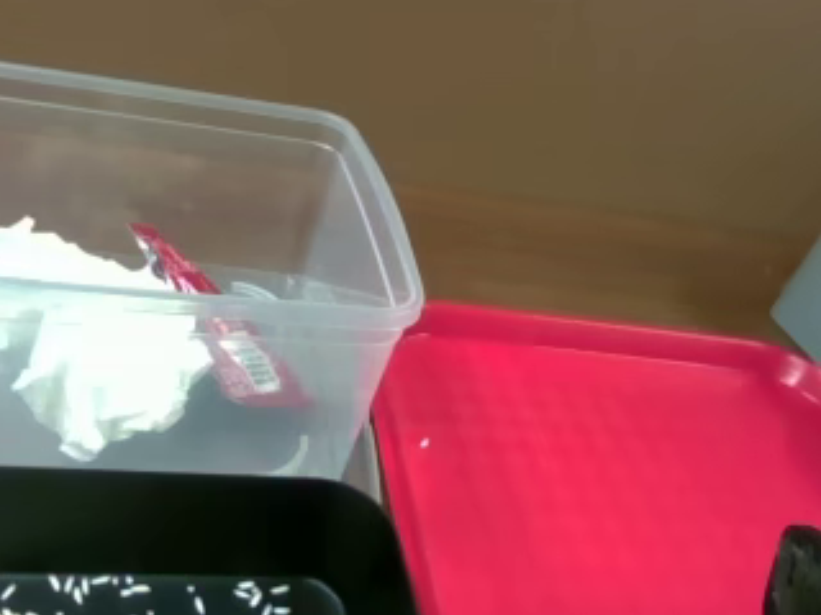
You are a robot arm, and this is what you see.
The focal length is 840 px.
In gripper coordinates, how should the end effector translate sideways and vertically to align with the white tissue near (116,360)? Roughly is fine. Left by 8 cm, down by 7 cm
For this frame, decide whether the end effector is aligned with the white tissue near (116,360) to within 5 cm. No
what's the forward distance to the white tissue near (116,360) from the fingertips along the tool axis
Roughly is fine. About 16 cm
